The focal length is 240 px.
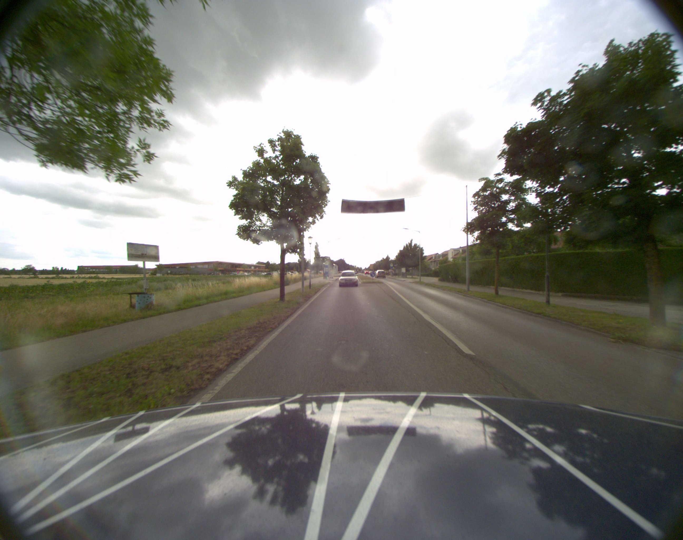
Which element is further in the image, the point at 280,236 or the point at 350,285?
the point at 350,285

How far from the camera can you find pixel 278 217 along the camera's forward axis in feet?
31.9

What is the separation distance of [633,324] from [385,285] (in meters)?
17.4

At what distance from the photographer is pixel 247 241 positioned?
11.2 metres

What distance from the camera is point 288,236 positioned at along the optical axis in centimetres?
1150

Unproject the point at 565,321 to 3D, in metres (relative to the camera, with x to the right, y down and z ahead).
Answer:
(6.48, 1.43, 6.99)

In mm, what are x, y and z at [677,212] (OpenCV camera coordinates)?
(7290, -1319, 5229)

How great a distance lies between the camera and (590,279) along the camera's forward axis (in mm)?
11229

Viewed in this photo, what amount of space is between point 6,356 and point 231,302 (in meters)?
8.41

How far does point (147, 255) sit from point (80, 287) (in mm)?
21783

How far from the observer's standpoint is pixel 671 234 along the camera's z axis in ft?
16.2

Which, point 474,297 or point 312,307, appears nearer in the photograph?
point 312,307

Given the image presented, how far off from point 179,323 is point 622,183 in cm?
1253

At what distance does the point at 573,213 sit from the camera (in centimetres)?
732

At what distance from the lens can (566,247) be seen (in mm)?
6949

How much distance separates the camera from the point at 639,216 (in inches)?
209

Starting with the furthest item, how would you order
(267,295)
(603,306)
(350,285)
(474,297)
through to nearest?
(350,285) → (267,295) → (474,297) → (603,306)

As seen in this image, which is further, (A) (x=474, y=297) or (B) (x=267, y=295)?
(B) (x=267, y=295)

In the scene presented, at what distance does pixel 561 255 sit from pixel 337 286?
16292 millimetres

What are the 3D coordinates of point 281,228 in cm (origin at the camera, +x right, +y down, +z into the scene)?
(-268, -189, 1039)

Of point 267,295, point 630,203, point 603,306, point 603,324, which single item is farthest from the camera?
point 267,295

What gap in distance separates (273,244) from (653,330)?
11511 mm

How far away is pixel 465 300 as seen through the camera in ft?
42.0
